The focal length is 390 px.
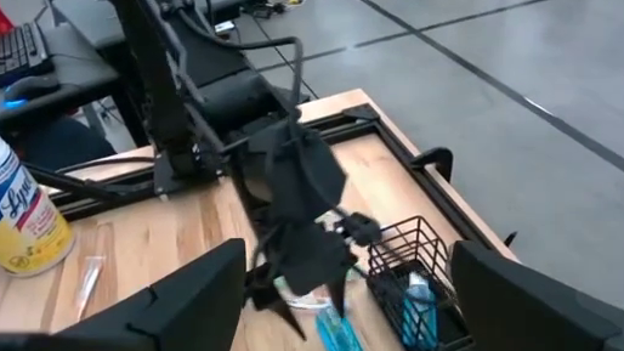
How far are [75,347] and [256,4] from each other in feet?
14.299

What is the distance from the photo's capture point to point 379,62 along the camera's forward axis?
2.950m

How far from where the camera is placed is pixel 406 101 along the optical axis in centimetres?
250.5

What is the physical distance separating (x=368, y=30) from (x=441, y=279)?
3.235 m

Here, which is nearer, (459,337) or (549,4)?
(459,337)

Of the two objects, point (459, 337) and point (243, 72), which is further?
point (459, 337)

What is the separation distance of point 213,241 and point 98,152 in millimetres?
1039

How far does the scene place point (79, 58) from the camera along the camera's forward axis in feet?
3.552

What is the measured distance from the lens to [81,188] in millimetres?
659

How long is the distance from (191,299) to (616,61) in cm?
334.8

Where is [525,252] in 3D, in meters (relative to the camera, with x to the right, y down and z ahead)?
(0.853, 0.306, 1.558)

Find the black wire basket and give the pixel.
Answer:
(421,290)

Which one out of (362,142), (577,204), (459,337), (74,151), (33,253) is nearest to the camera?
(459,337)

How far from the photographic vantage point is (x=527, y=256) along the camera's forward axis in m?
1.537

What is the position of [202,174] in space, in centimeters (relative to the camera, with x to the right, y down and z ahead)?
(-20.0, -0.2, 71.5)

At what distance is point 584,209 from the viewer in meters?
1.692

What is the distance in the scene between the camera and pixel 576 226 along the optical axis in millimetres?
1629

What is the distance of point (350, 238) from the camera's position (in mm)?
403
